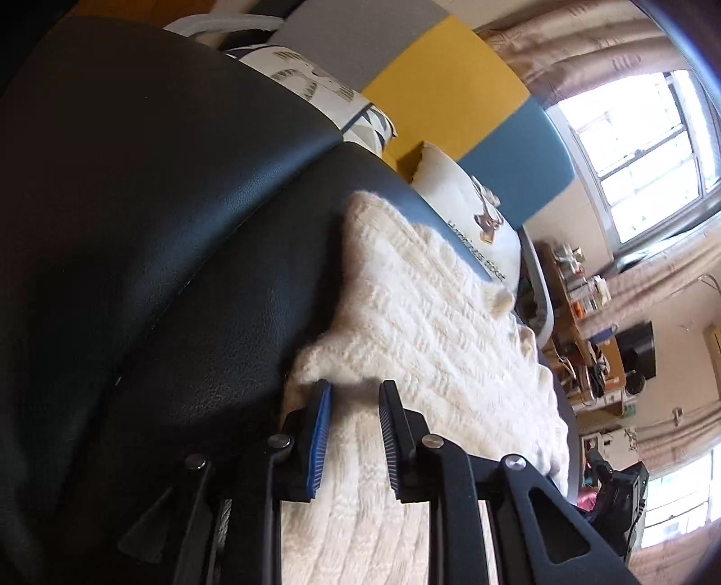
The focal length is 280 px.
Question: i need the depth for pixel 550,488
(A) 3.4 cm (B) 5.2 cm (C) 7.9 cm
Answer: (B) 5.2 cm

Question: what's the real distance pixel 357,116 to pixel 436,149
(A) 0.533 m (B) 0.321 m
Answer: (B) 0.321 m

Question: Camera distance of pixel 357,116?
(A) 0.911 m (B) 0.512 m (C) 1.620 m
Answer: (B) 0.512 m

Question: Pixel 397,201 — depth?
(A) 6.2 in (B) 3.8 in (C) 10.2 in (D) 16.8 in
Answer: (C) 10.2 in

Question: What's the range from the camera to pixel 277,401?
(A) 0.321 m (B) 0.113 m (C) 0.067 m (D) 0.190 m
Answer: (B) 0.113 m

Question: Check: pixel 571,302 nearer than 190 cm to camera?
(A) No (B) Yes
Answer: (B) Yes

